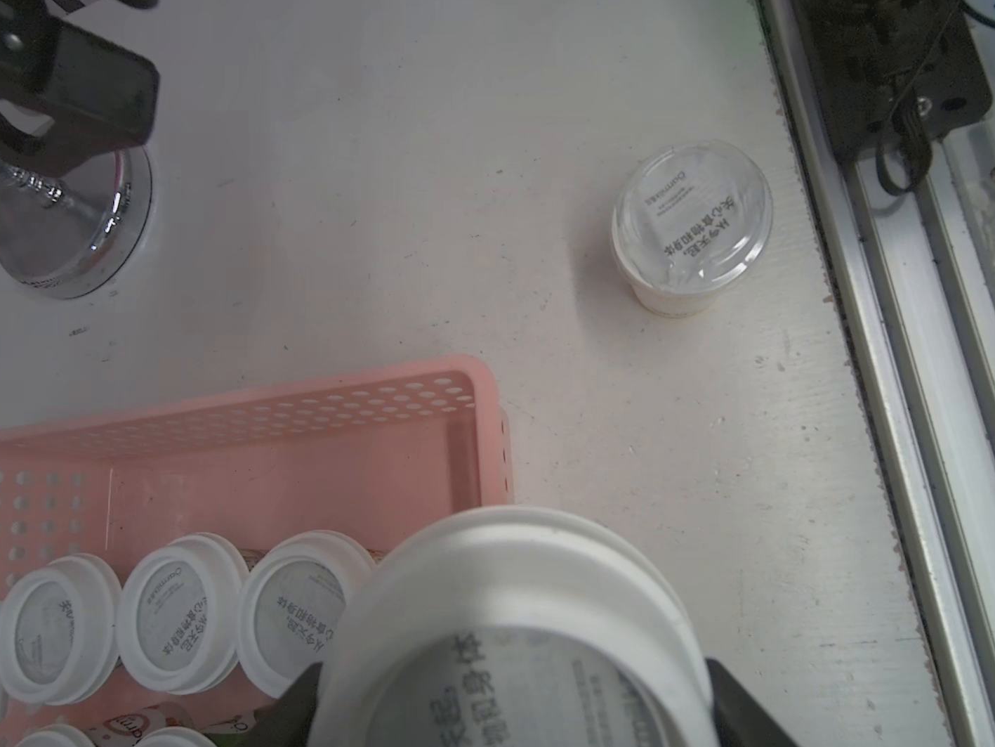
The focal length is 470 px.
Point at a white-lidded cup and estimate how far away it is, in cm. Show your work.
Location: (692, 221)
Opposite edges: (640, 167), (737, 277)
Size in pixels = √((737 − 640)² + (277 − 167)²) = 147 px
True size ≈ 6.8 cm
Distance = focal length × true size ÷ size in pixels = 470 × 6.8 ÷ 147 = 21.7 cm
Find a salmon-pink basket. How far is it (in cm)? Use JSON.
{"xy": [364, 455], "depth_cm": 30.5}
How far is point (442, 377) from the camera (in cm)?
22.6
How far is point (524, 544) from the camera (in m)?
0.076
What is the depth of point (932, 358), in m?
0.239
